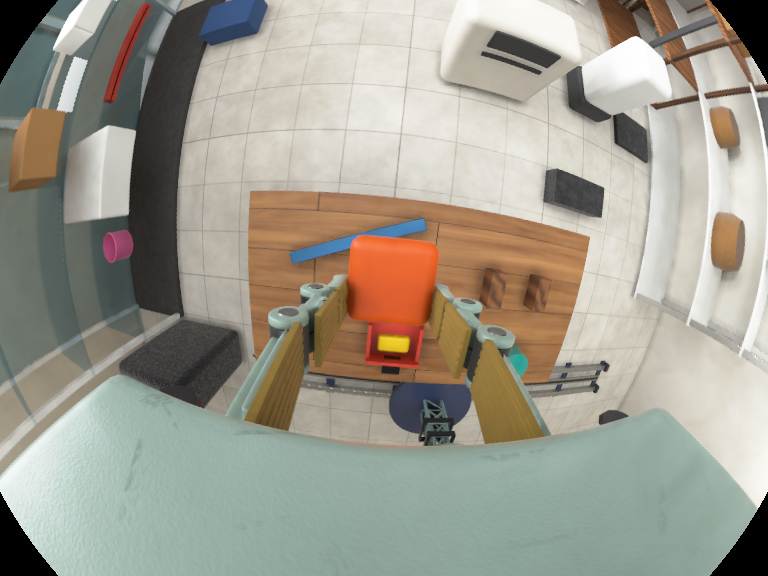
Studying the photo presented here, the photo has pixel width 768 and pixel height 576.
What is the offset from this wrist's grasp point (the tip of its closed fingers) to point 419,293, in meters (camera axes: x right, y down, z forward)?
(0.023, -0.011, 0.001)

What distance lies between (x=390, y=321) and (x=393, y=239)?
6.5 centimetres

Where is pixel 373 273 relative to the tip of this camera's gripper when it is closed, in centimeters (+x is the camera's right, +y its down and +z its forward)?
(-1.2, -2.6, -0.3)

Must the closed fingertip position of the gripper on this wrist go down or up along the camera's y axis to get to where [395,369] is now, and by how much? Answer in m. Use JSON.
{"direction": "down", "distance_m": 0.219}

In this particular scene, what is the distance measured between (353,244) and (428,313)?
0.081 meters

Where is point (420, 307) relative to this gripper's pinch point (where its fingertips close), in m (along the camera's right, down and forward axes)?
(0.024, 0.000, 0.005)

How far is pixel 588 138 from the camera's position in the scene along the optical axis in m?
1.172

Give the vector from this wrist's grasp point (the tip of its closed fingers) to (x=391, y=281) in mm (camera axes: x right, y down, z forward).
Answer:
(1, -20, -1)

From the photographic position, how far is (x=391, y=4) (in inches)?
37.41

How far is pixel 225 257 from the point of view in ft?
4.666

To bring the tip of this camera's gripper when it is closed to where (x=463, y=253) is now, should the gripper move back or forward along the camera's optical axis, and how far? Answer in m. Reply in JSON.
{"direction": "forward", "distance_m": 0.474}

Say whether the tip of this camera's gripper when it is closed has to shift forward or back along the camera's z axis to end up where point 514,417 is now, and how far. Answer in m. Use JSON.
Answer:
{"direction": "back", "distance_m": 0.129}

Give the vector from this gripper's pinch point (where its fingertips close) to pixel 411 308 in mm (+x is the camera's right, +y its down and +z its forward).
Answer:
(17, 1, 5)

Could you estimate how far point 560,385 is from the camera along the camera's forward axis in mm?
1682

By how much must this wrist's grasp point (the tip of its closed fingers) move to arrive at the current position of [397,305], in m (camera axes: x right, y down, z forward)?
(0.006, -0.001, 0.004)

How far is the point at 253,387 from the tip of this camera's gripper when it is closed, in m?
0.139

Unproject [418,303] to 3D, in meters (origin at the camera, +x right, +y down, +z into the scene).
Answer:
(0.027, 0.012, 0.203)

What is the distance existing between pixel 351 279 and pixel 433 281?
0.209ft

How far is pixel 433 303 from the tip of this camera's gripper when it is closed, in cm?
3.6

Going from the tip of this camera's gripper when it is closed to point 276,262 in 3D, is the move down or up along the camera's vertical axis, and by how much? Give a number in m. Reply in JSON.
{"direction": "up", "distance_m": 0.085}
